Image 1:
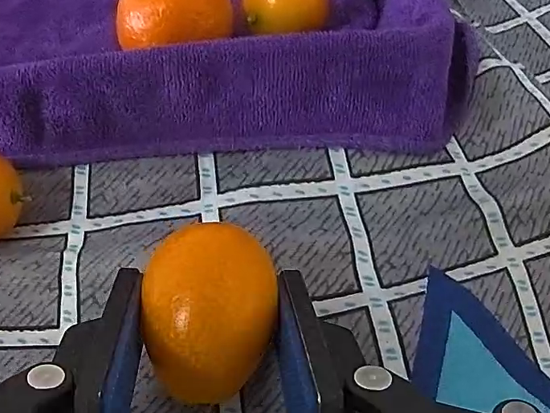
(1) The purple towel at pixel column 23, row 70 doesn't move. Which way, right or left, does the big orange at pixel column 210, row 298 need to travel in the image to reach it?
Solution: left
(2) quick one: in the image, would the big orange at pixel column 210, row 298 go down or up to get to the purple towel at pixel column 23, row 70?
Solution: up
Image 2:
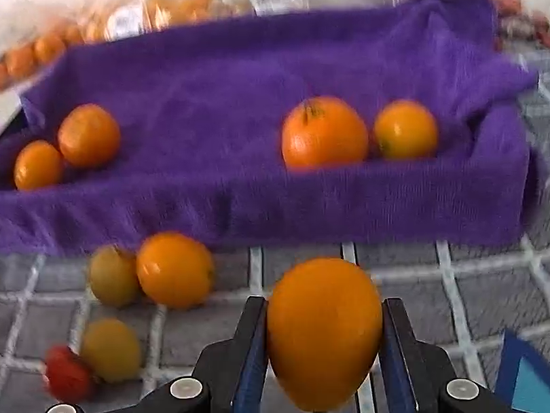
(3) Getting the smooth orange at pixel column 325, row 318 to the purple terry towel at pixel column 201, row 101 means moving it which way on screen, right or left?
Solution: left
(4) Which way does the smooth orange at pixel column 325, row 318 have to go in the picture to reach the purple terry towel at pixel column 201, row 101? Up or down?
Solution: up
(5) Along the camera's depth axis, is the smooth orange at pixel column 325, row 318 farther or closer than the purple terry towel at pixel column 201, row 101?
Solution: closer
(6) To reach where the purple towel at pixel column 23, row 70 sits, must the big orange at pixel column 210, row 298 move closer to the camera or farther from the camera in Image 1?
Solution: farther
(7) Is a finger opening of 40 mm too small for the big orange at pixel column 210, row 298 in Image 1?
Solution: no
